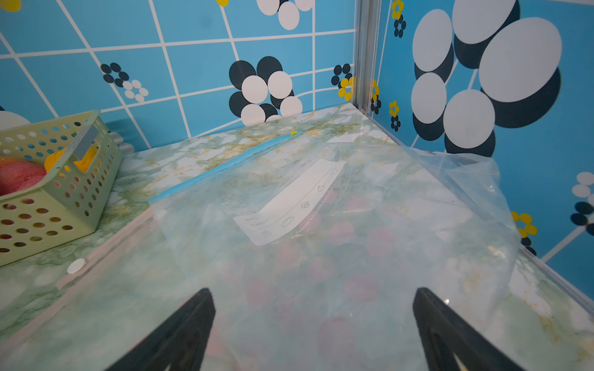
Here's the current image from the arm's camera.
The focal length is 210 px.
**In order to align with the white slider at (76,266), should the arm translate left or right?**
left

**In order to align with the blue zipper strip at (225,165), should the arm translate left or right?**
left

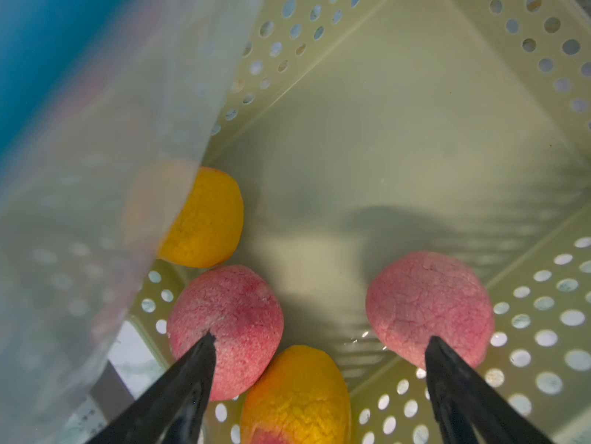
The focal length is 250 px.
**In order to align with the basket at (391,115), should the arm translate left or right?**
right

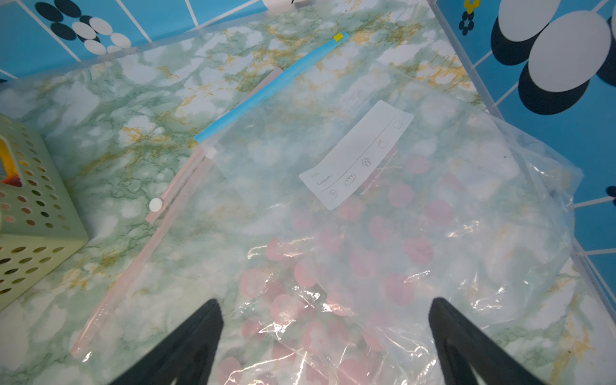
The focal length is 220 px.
**In order to align with the pink zipper strip at (134,267), should the arm translate left or right?**
left

